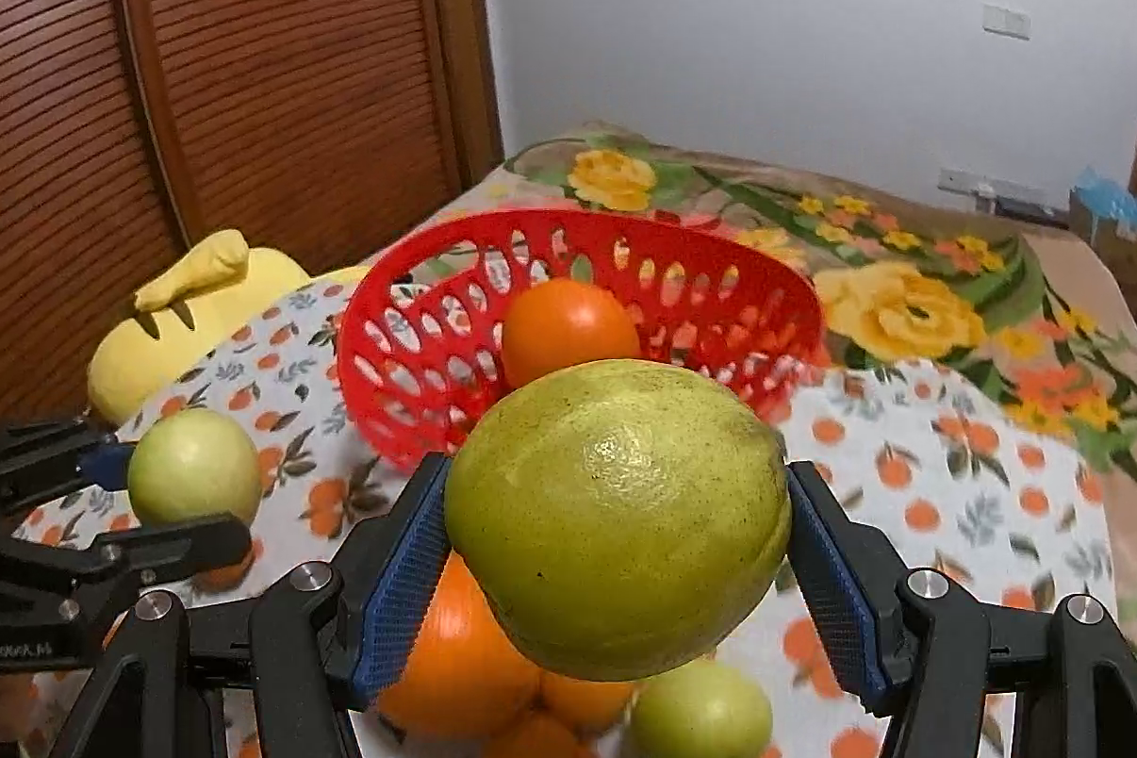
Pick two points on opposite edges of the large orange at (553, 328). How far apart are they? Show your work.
Real size ≈ 7.1 cm
Edge pixels: (502, 341), (625, 311)
Size in pixels = √((625 - 502)² + (341 - 311)²) = 127 px
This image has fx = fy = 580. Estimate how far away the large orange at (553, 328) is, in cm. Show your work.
Depth = focal length × real size / size in pixels = 580 × 7.1 / 127 = 32.4 cm
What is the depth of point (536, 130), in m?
2.441
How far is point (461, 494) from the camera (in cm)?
9.6
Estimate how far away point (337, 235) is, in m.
1.079
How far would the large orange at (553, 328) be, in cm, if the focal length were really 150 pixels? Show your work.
Depth = focal length × real size / size in pixels = 150 × 7.1 / 127 = 8.4 cm
